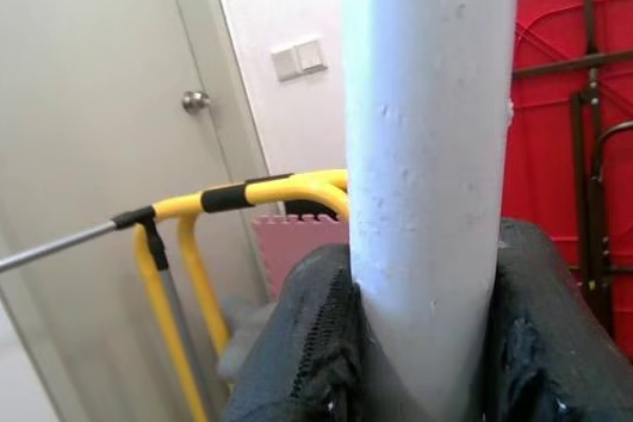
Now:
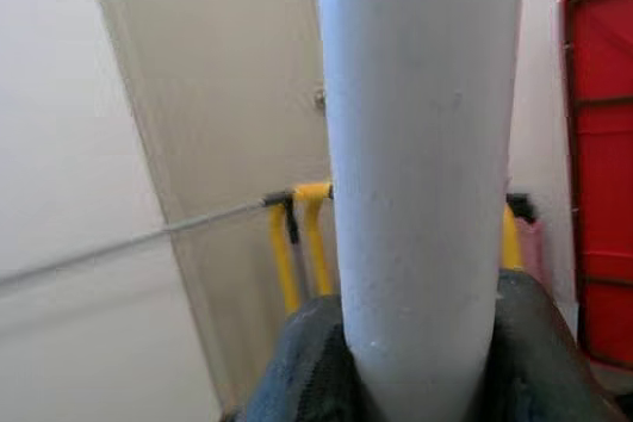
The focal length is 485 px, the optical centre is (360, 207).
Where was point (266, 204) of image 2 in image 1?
[119, 227]
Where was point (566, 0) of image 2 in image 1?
out of view
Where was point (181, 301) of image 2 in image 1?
[19, 360]
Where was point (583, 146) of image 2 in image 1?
hidden
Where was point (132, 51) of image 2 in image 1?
out of view
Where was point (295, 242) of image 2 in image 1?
[162, 268]
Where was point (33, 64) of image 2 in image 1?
out of view
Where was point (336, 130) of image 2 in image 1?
moved
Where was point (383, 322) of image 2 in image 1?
moved
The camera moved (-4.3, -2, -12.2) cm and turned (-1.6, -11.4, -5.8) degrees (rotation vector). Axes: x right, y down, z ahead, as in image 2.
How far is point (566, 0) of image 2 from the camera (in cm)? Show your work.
Same point in image 1: out of view, so can't triangulate
Depth ≈ 92.1 cm
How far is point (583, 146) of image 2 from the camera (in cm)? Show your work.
Same point in image 1: hidden, so can't triangulate
Depth ≈ 100.1 cm
